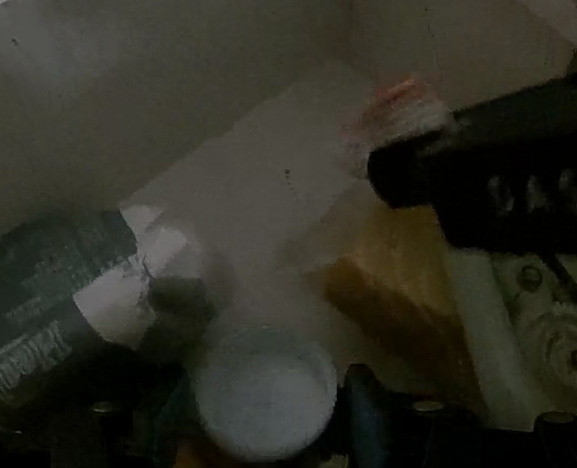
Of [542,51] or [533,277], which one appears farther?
[542,51]

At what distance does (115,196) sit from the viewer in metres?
0.221

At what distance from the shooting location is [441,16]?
0.211m

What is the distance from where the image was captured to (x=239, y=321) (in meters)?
0.206

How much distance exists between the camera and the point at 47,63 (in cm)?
15.7

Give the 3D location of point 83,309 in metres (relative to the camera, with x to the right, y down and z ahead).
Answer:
(-0.047, 0.017, 0.131)

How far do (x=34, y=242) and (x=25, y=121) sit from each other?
3.9 centimetres

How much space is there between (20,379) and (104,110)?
0.096m

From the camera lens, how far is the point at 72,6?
0.150 meters

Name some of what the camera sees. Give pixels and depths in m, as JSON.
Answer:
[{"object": "box", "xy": [128, 38], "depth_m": 0.174}, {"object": "toothed wheel", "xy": [570, 343], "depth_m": 0.149}, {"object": "round white lid", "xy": [265, 403], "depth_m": 0.138}]

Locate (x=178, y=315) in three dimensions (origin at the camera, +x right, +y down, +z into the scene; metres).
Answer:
(-0.027, 0.020, 0.145)

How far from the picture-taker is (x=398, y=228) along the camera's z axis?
17.9cm

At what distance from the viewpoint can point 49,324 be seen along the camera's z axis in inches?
5.11

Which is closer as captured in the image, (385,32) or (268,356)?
(268,356)

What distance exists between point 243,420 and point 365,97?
16.6 centimetres

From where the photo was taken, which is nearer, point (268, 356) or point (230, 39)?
point (268, 356)

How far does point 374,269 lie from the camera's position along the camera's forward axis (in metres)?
0.172
